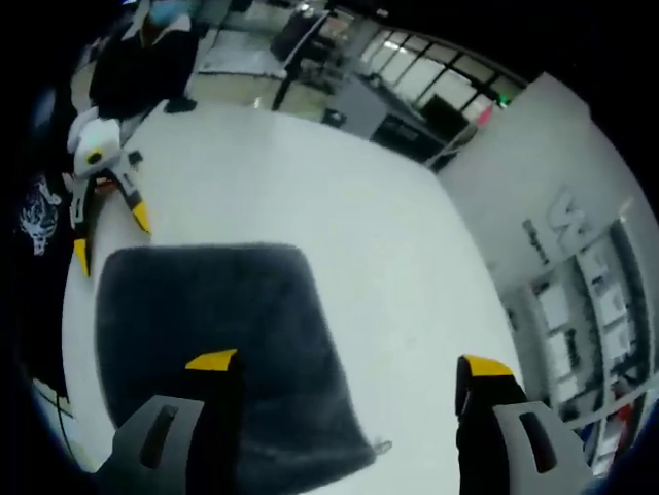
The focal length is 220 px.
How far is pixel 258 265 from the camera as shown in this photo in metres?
0.302

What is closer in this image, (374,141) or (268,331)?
(268,331)

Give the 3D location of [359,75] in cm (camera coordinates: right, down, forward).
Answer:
(20.5, -227.1, 203.3)

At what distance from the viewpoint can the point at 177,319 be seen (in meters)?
0.202

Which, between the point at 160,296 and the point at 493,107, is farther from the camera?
the point at 493,107

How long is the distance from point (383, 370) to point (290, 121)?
69.9cm

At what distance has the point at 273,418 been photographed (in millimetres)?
193

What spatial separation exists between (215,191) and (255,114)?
0.353 meters

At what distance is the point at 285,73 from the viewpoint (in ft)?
1.529

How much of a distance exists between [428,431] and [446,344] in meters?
0.198

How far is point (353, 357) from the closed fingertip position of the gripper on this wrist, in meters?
0.203

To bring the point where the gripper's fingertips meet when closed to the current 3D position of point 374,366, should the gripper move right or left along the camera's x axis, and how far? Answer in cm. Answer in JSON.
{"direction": "right", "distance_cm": 3.8}

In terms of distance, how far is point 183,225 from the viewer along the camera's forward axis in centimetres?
26.6

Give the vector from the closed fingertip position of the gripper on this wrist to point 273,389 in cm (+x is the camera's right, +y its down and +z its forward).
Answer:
(-9.6, 10.3, 9.1)

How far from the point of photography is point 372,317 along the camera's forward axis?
36.2 centimetres

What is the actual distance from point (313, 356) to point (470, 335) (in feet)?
1.439

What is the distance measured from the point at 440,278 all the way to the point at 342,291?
305 mm

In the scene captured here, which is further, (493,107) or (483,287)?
(493,107)

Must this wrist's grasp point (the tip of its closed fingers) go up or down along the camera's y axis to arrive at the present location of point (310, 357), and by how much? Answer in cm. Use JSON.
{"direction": "down", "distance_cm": 7.8}

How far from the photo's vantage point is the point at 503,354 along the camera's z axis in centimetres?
53.9

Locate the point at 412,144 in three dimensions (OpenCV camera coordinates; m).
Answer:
(0.791, -1.288, 2.186)

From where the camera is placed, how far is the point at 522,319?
1.652 m

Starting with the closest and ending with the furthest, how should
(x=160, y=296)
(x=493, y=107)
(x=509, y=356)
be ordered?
(x=160, y=296) < (x=509, y=356) < (x=493, y=107)

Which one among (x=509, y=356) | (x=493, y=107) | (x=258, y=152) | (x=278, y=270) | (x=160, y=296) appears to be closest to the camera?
(x=160, y=296)

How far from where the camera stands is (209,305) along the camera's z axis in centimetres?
23.5

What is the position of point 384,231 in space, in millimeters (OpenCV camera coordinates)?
(96, -60, 502)

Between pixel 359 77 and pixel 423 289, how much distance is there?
2735 mm
